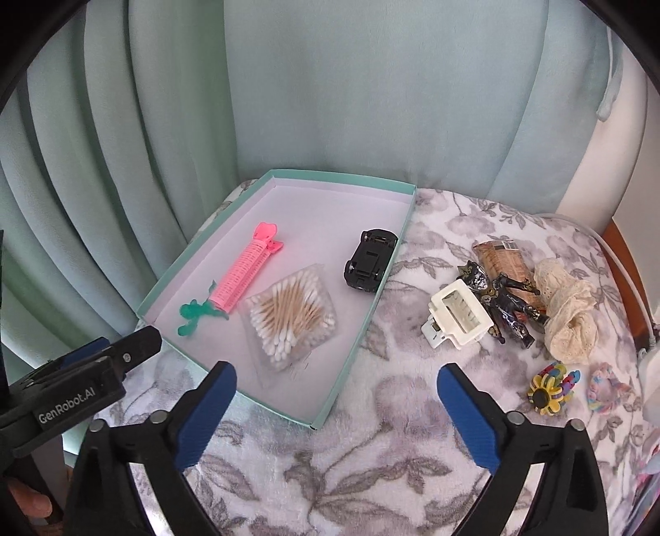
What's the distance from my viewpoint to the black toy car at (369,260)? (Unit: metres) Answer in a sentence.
Seen from the camera, the black toy car at (369,260) lies at a depth of 0.223 metres.
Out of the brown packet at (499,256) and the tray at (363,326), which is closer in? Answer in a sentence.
Between the tray at (363,326) and the brown packet at (499,256), the nearer to the camera turns out to be the tray.
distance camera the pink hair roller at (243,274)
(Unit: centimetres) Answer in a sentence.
From the lens, the pink hair roller at (243,274) is about 23.8 centimetres away.
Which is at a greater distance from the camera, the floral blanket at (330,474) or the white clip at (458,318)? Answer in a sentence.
Comparing how far the floral blanket at (330,474) and the white clip at (458,318) are from the camera, the farther is the white clip.
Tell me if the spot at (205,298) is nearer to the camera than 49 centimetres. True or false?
True
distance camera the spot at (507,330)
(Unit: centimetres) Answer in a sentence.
The spot at (507,330) is at a depth of 19.2 centimetres.
